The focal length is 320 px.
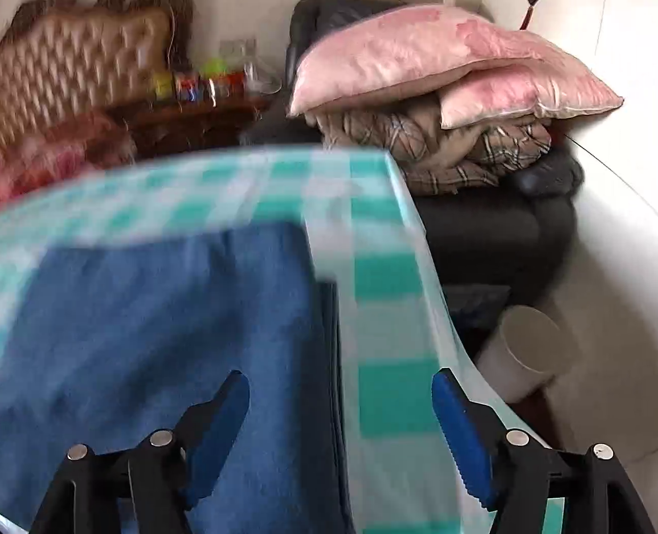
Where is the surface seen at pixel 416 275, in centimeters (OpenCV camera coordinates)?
(7.5, 0.6, 26.3)

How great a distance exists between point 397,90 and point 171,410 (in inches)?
25.58

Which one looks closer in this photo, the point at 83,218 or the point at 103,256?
the point at 103,256

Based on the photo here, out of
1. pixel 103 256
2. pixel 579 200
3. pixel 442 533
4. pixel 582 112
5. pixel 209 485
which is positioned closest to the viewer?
pixel 209 485

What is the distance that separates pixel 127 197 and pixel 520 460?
0.528m

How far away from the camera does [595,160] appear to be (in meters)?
0.566

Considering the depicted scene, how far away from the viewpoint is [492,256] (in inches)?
27.00

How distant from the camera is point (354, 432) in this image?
16.5cm

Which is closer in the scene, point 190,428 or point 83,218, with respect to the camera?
point 190,428

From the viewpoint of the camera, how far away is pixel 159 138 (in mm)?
970

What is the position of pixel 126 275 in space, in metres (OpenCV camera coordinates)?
(-0.158, 0.003, 0.210)

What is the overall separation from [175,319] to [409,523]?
7.14 inches

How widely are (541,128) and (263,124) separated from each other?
67.6 cm

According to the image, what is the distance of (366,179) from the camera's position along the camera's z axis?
0.404 metres

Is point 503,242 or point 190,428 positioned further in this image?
point 503,242

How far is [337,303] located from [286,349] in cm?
8.7

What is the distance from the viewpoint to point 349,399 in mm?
182

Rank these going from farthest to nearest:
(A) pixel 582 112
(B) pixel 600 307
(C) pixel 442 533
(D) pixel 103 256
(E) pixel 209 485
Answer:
(B) pixel 600 307
(A) pixel 582 112
(D) pixel 103 256
(C) pixel 442 533
(E) pixel 209 485

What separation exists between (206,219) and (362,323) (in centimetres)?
22.2

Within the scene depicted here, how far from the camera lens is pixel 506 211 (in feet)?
2.178

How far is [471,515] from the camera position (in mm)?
121

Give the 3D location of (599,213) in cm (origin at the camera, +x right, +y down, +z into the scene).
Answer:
(69.1, -16.1, 58.3)

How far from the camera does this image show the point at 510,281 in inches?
29.25
